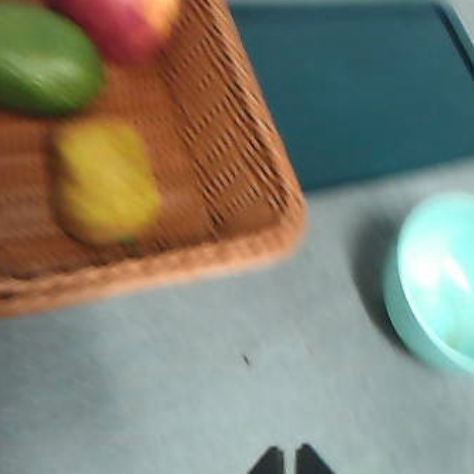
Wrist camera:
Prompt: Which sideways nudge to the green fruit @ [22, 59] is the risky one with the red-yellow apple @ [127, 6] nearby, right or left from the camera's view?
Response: right

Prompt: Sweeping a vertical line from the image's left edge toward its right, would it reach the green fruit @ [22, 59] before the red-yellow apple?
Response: yes

